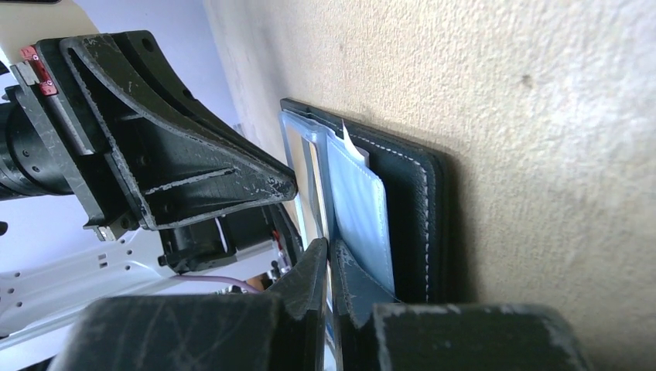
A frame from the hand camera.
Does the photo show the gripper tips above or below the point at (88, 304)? Above.
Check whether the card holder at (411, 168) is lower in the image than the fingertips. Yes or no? No.
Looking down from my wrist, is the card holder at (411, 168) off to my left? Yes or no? No.
